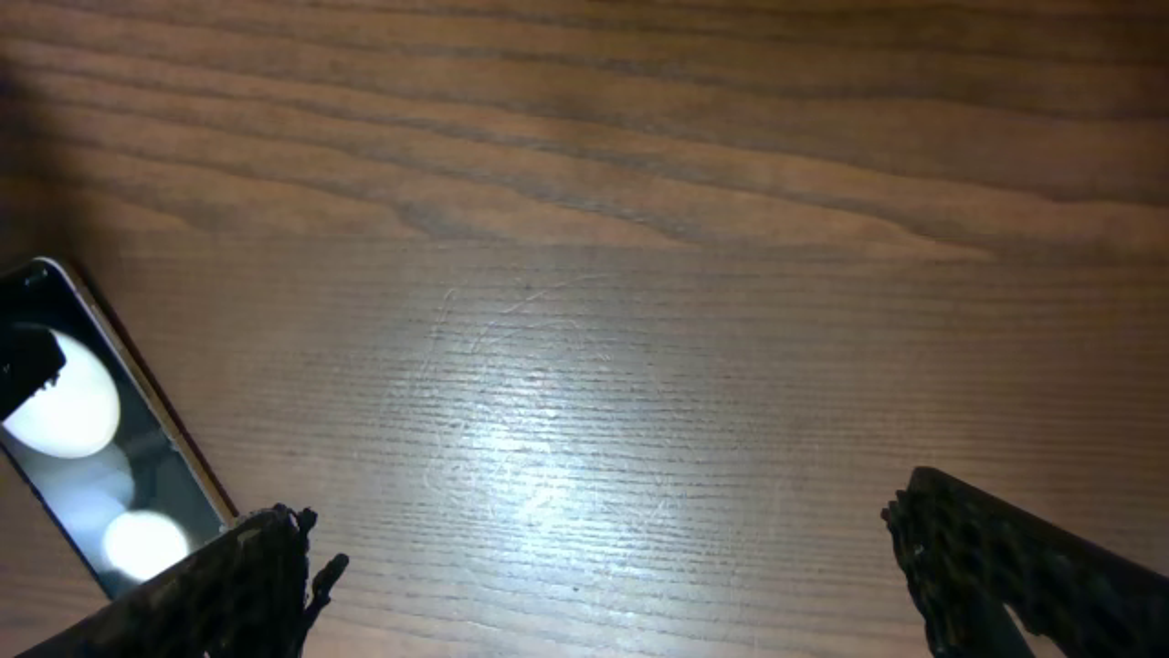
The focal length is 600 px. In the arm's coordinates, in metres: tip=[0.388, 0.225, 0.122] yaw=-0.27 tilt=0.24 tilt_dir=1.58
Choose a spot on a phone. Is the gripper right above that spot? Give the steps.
Phone: pixel (99, 448)
Spot straight below the gripper: (603, 352)
Offset right in the image ≈ -0.202 m
Offset up in the image ≈ -0.045 m
Image right, in the arm's axes = (cos(yaw), sin(yaw)) = (cos(-0.27), sin(-0.27)) = (0.964, -0.267)
Image up, in the arm's axes = (-sin(yaw), cos(yaw)) = (0.267, 0.964)
Move = offset right * image right + offset up * image up = -0.202 * (0.964, -0.267) + (-0.045) * (0.267, 0.964) = (-0.207, 0.011) m
Target = tip + move = (0.388, 0.225) + (-0.207, 0.011) = (0.181, 0.236) m
Distance to move = sqrt((-0.207)^2 + 0.011^2) = 0.207 m
Lined up (within 0.02 m)? 0.207 >= 0.02, so no
